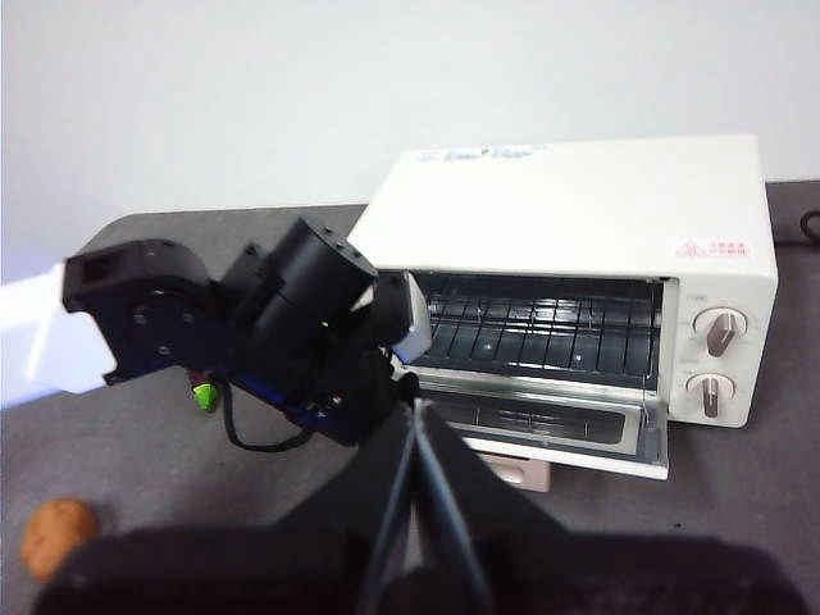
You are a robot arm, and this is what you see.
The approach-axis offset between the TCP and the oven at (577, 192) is 41 centimetres.
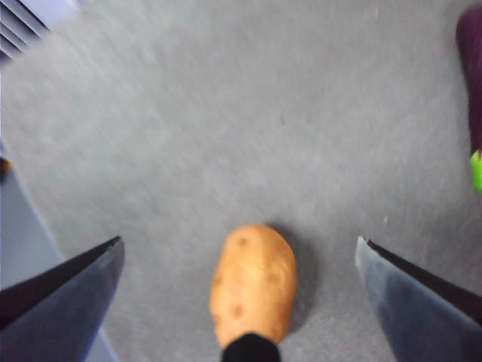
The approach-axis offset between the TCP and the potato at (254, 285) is 7 centimetres.
